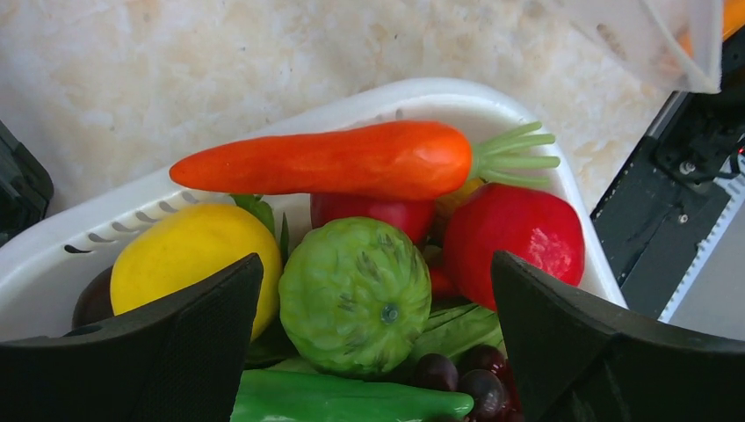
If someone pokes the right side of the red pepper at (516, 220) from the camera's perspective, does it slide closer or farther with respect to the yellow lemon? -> closer
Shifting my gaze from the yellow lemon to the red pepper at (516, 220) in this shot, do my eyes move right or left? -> right
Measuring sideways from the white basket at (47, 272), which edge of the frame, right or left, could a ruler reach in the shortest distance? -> left
